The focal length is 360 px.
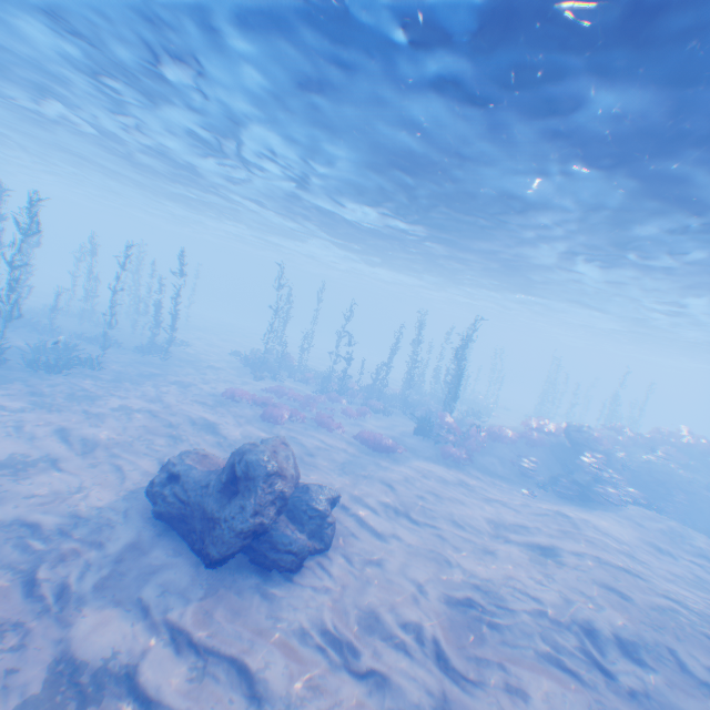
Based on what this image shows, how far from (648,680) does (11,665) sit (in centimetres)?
1165

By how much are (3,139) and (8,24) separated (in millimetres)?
25098

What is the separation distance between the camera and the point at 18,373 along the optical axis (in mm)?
16094

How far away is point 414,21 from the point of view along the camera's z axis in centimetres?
739

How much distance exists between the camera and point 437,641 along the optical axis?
761 centimetres

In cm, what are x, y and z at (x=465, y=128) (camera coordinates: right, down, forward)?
(329, -677, 1059)

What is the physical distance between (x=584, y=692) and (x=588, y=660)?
87cm

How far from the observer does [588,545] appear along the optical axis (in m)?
12.0

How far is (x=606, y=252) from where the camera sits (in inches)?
699

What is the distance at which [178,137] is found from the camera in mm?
17734

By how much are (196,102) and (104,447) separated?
13098 mm

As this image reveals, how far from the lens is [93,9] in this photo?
9742 millimetres

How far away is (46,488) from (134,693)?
6370mm

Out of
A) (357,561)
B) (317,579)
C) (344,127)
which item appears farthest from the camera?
(344,127)

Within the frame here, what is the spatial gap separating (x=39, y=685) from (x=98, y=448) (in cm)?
780

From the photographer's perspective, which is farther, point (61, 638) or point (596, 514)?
point (596, 514)

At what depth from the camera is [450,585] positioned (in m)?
9.51

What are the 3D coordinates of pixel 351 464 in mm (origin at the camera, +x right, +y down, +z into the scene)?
(-174, 4903, 15930)

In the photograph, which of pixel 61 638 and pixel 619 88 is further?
pixel 619 88

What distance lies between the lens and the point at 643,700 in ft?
22.7

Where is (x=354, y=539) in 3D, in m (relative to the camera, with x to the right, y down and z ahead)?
(-0.02, 5.57, 10.71)

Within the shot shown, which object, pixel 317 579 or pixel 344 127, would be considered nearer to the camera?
pixel 317 579

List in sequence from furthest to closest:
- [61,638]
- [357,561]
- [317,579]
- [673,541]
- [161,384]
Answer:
1. [161,384]
2. [673,541]
3. [357,561]
4. [317,579]
5. [61,638]
